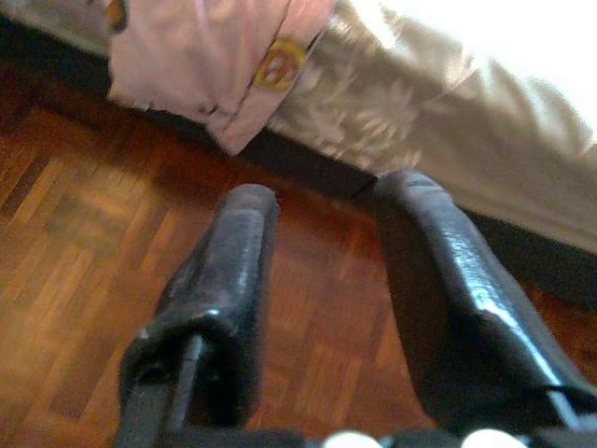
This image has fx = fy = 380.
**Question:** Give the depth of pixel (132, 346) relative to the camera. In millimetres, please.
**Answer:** 66 millimetres.

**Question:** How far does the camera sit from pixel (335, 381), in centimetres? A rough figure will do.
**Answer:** 77 centimetres.

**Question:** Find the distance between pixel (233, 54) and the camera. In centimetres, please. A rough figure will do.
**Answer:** 43 centimetres.

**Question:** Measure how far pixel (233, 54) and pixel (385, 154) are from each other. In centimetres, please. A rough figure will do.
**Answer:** 27 centimetres.

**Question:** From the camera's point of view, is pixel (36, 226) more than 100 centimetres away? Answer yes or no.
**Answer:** No.

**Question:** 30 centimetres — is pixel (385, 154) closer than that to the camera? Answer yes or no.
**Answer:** No.

